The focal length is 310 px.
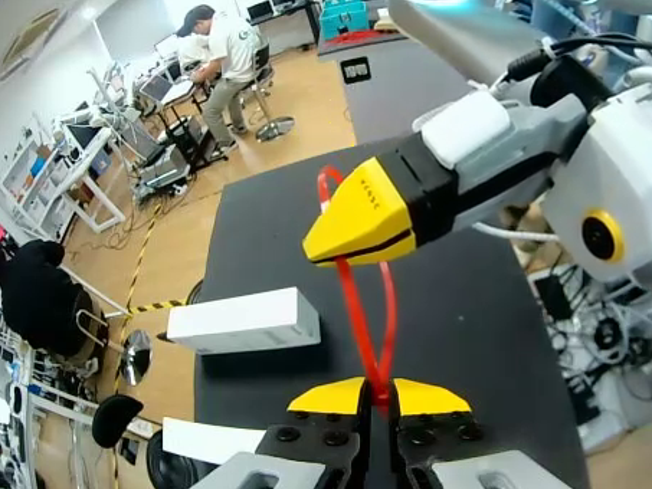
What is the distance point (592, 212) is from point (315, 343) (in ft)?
1.623

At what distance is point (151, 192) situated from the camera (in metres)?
2.577

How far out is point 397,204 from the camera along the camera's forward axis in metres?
0.107

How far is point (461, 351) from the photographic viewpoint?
0.442m

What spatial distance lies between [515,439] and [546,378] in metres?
0.114

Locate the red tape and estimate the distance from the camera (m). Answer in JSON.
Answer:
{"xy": [373, 311], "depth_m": 0.535}

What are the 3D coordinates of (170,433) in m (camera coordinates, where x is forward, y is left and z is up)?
(0.391, 0.278, -0.307)

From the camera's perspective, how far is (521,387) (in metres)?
0.372

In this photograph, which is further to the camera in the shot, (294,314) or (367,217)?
(294,314)

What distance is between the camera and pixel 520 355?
40.2cm

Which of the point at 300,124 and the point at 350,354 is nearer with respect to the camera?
the point at 350,354

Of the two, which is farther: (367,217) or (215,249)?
(215,249)

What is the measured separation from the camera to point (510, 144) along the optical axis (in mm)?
92

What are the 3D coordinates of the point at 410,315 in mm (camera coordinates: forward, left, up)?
(508, -146, -125)

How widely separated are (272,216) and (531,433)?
71.6cm

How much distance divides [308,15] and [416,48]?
3.228 metres

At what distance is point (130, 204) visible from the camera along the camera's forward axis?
2.802 metres

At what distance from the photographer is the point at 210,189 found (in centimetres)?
238.4
